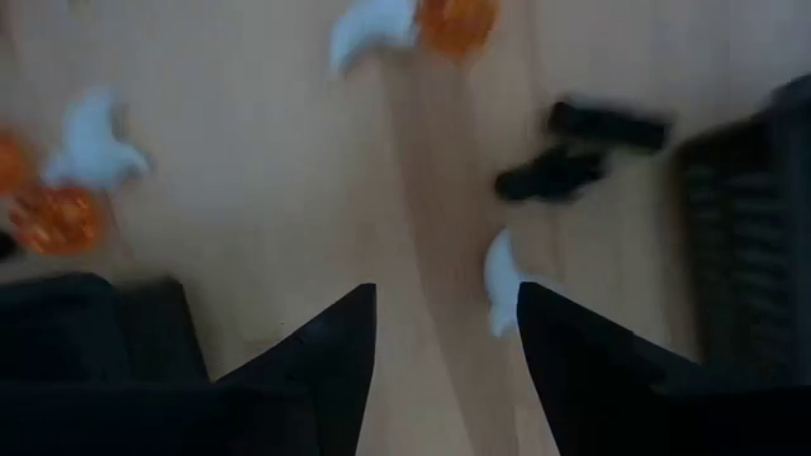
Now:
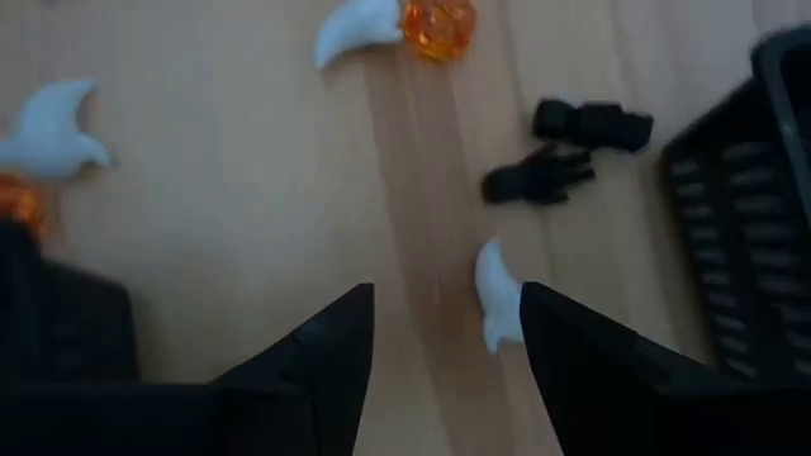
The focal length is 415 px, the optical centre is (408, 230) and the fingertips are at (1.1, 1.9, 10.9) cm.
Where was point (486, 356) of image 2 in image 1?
[493, 340]
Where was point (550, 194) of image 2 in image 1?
[561, 193]
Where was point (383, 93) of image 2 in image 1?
[397, 90]
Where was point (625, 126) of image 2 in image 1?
[638, 131]
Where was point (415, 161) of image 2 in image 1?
[430, 159]
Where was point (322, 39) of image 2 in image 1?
[336, 39]
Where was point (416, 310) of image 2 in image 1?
[429, 298]
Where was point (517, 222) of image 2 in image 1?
[528, 216]
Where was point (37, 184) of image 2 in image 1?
[89, 190]
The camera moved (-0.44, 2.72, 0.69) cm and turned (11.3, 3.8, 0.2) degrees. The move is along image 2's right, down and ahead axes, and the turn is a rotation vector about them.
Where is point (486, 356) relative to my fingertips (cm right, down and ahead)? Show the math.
Same point in image 1: (493, 340)
Lens distortion: small
Without the rotation = (493, 340) rotated by (-11.3, -3.8, -0.2) degrees = (470, 431)
Shift in y = 431 - 356 = 75 px
Pixels from centre = 431 - 230 = 201 px
Depth = (focal length * move down - pixels from centre * move ahead) / shift = (415 * 2.72 - 201 * 0.69) / 75 = (1128.8 - 138.69) / 75 = 990.11 / 75 = 13.2 cm
Right of the camera = (x - centre x) * depth / focal length = (486 - 408) * 13.2 / 415 = 2.5 cm
Down from the camera = (y - centre y) * depth / focal length = (356 - 230) * 13.2 / 415 = 4.0 cm
Offset = (right, down, depth) - fingertips = (2.5, 4.0, 13.2) - (1.1, 1.9, 10.9) = (1.4, 2.1, 2.3) cm
Would closing now pinch that exact spot? no
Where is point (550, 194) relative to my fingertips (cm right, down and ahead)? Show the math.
Same point in image 1: (561, 193)
Lens distortion: small
Without the rotation = (561, 193) rotated by (-11.3, -3.8, -0.2) degrees = (531, 275)
Shift in y = 275 - 194 = 81 px
Pixels from centre = 275 - 230 = 45 px
Depth = (focal length * move down - pixels from centre * move ahead) / shift = (415 * 2.72 - 45 * 0.69) / 81 = (1128.8 - 31.05) / 81 = 1097.75 / 81 = 13.6 cm
Right of the camera = (x - centre x) * depth / focal length = (550 - 408) * 13.6 / 415 = 4.7 cm
Down from the camera = (y - centre y) * depth / focal length = (194 - 230) * 13.6 / 415 = -1.2 cm
Offset = (right, down, depth) - fingertips = (4.7, -1.2, 13.6) - (1.1, 1.9, 10.9) = (3.6, -3.1, 2.7) cm
Would closing now pinch that exact spot? no
